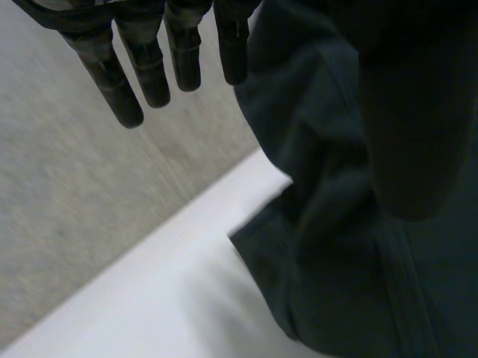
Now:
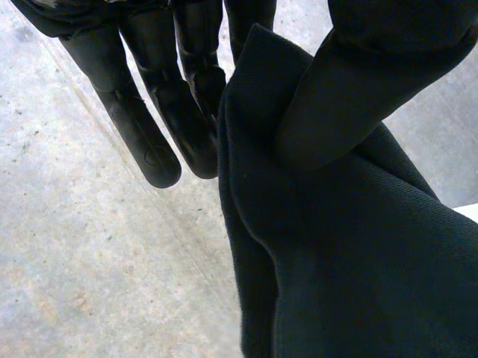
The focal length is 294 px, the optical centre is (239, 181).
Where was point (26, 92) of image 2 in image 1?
out of view
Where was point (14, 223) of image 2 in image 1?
out of view
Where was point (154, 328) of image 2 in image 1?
[15, 133]
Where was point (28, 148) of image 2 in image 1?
out of view
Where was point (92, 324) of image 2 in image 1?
out of view
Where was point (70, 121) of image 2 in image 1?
out of view
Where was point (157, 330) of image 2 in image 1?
[19, 137]
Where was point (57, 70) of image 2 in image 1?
out of view
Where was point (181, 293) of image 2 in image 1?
[57, 93]
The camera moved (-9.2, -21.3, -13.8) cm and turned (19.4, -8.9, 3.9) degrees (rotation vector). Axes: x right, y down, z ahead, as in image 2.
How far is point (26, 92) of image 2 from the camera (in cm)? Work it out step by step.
Match in image 1: out of view, so can't triangulate
Depth ~ 69.1 cm
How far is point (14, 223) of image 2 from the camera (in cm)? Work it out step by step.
Match in image 1: out of view, so can't triangulate
Depth ~ 61.1 cm
